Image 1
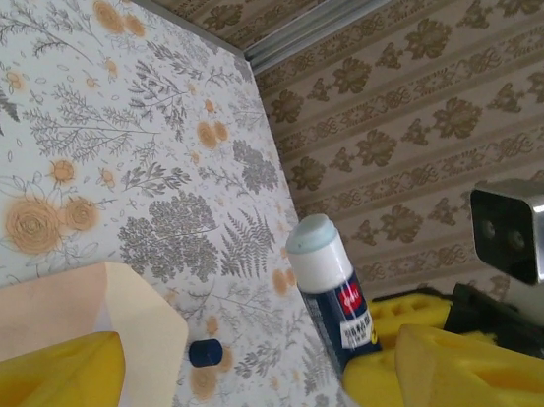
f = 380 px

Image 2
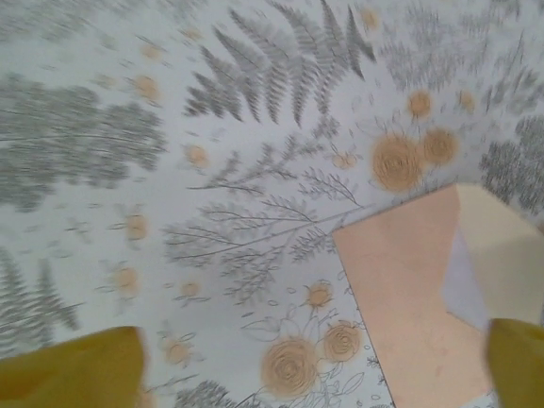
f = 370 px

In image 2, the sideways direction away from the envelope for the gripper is left.
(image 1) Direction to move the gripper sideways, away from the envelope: right.
